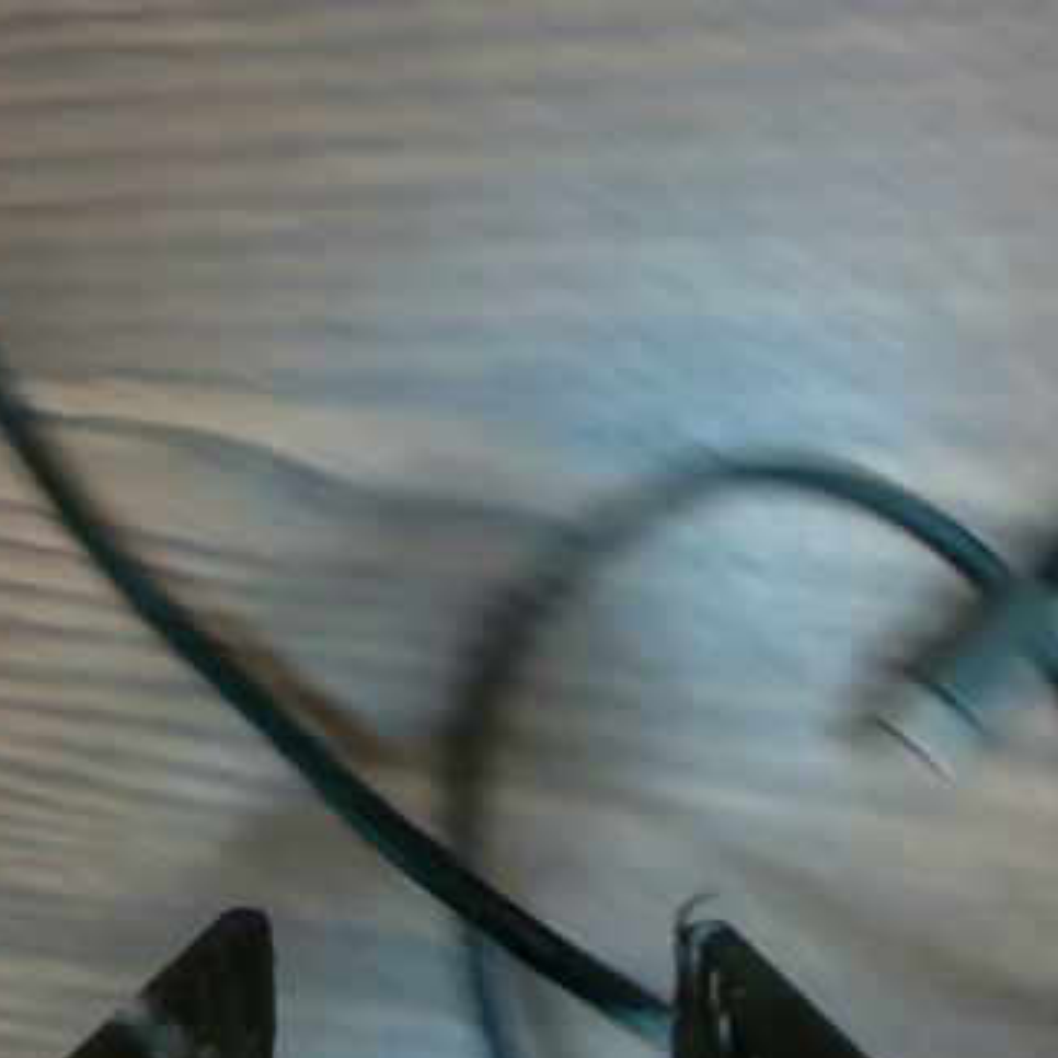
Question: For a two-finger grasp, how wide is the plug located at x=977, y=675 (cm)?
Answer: The plug located at x=977, y=675: about 1.5 centimetres.

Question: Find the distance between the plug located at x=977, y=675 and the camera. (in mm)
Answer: The depth is 147 millimetres.

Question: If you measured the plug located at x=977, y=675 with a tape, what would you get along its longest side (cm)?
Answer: 3.0 centimetres end to end.

